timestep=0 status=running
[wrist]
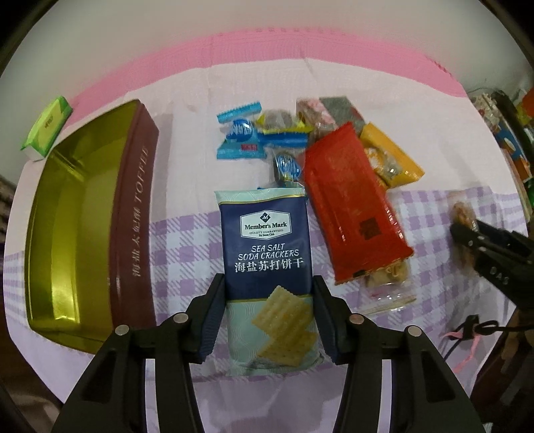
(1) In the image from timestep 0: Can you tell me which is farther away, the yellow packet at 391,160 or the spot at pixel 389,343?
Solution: The yellow packet at 391,160.
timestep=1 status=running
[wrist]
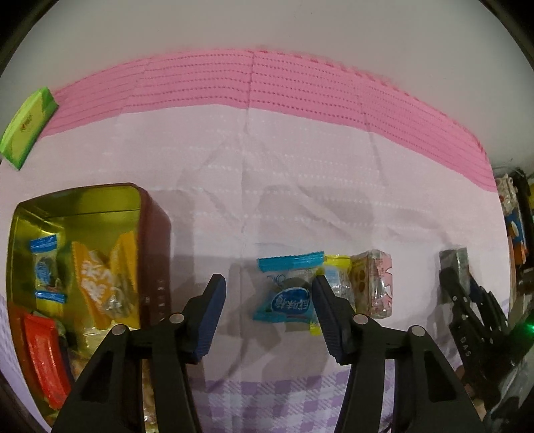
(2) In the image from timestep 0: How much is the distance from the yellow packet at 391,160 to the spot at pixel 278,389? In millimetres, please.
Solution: 200 mm.
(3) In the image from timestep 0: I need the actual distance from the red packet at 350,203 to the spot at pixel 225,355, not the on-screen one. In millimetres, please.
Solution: 142 mm.
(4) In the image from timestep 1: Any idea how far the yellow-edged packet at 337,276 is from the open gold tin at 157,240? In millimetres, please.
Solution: 119 mm.
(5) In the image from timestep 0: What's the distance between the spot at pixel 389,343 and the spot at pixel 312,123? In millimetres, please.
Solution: 161 mm.
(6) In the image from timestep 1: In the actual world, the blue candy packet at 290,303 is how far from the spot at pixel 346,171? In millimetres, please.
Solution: 131 mm.
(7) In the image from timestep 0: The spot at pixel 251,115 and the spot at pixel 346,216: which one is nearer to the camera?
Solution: The spot at pixel 346,216.
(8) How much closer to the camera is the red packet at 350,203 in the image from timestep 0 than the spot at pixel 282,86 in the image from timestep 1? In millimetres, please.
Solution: 75 mm.
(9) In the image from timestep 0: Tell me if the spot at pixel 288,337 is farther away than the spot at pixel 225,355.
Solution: No.
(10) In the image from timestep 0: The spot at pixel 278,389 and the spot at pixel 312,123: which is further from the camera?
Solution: The spot at pixel 312,123.
